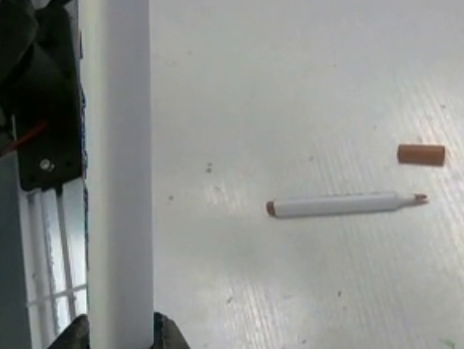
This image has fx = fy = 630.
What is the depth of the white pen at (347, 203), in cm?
44.3
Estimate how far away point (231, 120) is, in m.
0.529
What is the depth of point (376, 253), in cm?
44.3
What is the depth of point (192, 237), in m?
0.513
